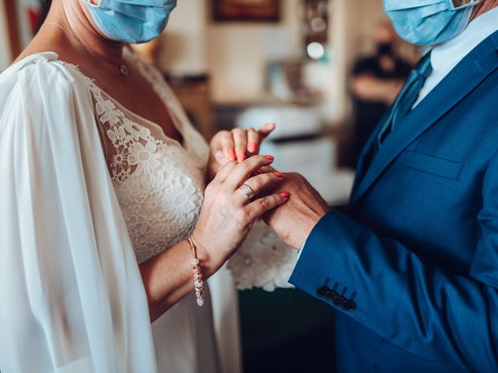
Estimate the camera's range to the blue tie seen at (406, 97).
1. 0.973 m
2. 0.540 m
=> 1
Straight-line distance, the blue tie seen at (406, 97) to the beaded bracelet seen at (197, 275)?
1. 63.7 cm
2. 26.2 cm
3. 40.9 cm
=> 3
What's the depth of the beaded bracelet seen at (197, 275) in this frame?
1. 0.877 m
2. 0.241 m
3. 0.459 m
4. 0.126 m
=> 1
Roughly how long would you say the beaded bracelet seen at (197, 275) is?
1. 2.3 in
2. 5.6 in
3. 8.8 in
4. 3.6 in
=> 4
